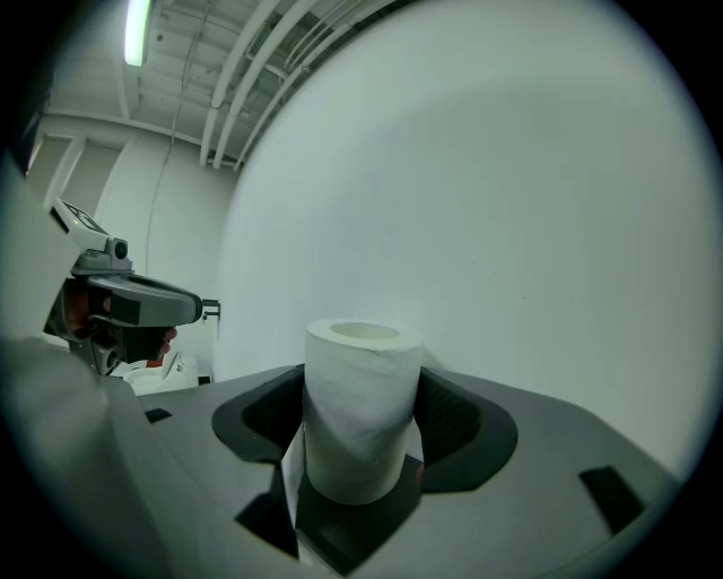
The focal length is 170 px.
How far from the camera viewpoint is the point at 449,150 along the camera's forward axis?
10.5cm

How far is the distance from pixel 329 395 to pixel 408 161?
0.181 metres

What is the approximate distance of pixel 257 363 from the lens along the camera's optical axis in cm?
30.3

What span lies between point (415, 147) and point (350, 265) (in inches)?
4.92

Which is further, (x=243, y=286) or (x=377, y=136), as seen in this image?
(x=243, y=286)

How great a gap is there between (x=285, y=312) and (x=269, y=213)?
0.865 ft

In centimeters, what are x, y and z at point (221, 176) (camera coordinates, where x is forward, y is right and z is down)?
(146.5, -164.2, -127.8)

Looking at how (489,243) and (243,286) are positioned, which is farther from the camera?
(243,286)

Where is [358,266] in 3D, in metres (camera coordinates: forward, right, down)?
(0.152, -0.002, -0.017)

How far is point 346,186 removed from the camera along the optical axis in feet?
0.587

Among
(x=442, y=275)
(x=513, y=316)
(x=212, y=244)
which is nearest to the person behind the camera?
(x=513, y=316)

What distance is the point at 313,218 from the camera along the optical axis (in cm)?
21.5

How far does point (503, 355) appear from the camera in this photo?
75 mm

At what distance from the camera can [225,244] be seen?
98.1cm

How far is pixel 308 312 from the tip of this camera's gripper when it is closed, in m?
0.105

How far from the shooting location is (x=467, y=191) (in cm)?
9.6

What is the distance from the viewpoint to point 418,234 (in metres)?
0.118

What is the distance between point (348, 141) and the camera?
0.629ft

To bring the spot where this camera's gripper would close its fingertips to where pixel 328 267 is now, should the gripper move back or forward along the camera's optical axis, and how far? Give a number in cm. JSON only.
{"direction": "forward", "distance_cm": 7.4}

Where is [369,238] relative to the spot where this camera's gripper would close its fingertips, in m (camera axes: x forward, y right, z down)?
(0.040, 0.015, -0.095)

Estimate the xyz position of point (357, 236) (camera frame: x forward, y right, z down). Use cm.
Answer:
(15.7, -0.4, -4.6)

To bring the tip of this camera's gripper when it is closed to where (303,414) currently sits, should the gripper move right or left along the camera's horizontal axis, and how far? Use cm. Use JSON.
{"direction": "left", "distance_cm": 2.6}

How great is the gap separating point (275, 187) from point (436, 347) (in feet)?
1.551

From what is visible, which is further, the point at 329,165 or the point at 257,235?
the point at 257,235

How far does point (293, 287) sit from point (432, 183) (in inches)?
8.01

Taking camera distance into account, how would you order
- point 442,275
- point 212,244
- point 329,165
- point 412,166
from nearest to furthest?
point 442,275
point 412,166
point 329,165
point 212,244
